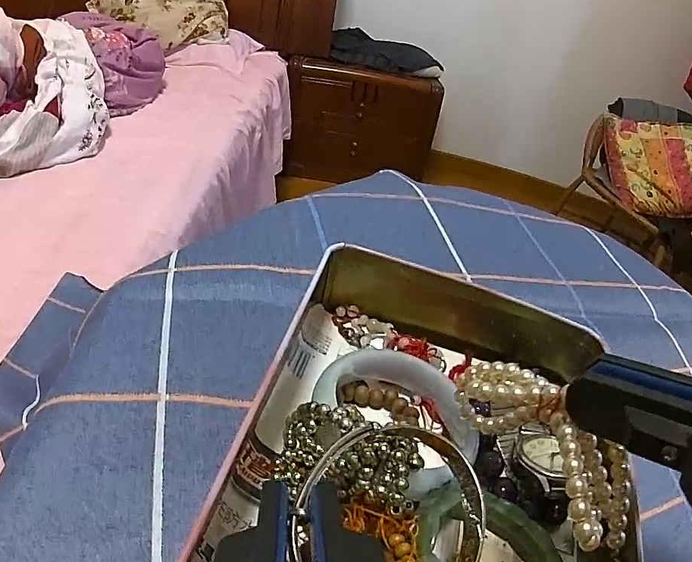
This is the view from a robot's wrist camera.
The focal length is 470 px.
Input: What's the 3D distance pixel (305,200) to pixel (121,151)? [m]
Output: 0.570
Input: Need to know the nearer one: pixel (305,200) or pixel (121,151).
Output: pixel (305,200)
Input: Find the distance between pixel (86,463) and the camera. [m]
Output: 0.146
Input: Estimate how far from the lens pixel (449,13) is. [m]
Output: 1.673
